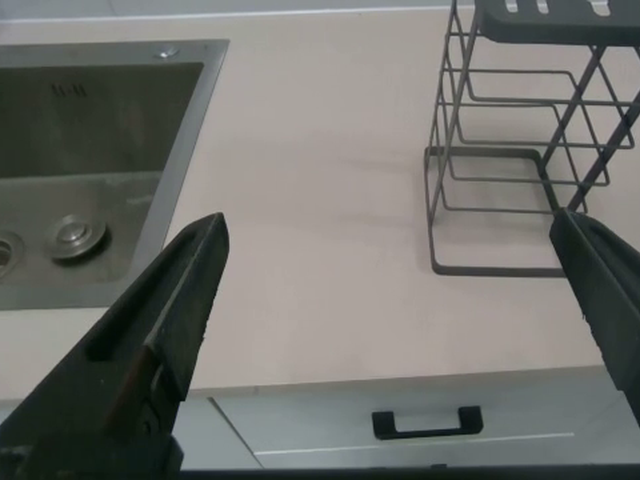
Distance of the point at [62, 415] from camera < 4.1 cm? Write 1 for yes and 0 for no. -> 0
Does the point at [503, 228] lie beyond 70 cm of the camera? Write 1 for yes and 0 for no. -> 0
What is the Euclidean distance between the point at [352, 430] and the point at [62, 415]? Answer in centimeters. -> around 37.7 cm
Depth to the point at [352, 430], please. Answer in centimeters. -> around 40.6 cm
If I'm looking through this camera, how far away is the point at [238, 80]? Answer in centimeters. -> around 52.3 cm
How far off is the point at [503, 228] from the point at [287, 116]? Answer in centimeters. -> around 25.3 cm
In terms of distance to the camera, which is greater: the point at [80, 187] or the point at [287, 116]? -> the point at [80, 187]
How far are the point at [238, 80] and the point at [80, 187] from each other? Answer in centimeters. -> around 32.0 cm
